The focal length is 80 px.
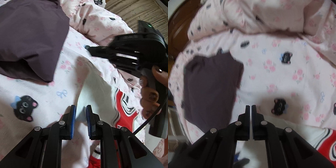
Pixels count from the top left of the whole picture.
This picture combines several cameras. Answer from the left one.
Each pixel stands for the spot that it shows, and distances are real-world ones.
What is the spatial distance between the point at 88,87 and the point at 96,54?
66 mm

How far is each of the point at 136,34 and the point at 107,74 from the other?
0.674 ft

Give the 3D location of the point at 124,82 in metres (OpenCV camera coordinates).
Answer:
(0.187, -0.009, 0.334)

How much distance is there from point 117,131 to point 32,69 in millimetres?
112

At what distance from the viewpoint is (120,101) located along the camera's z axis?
24.7 centimetres

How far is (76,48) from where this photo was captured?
0.740 ft

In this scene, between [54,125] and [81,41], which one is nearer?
[54,125]

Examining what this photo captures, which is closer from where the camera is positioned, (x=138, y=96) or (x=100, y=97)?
(x=100, y=97)

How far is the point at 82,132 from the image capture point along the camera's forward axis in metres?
0.101

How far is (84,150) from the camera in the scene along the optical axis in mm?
86

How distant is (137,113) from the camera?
351 millimetres

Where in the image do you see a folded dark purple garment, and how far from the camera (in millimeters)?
[21,38], 52 millimeters

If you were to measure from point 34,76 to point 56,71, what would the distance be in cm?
4.7

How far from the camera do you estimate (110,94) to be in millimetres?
199

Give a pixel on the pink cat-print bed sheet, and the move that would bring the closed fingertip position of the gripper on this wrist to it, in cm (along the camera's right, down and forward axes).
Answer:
(18, 97), offset (-6.4, -2.6, -6.4)

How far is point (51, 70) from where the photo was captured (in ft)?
0.297

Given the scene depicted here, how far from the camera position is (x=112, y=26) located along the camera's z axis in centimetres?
23.6

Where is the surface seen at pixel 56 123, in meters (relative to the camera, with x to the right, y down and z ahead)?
(-0.029, 0.042, 0.072)
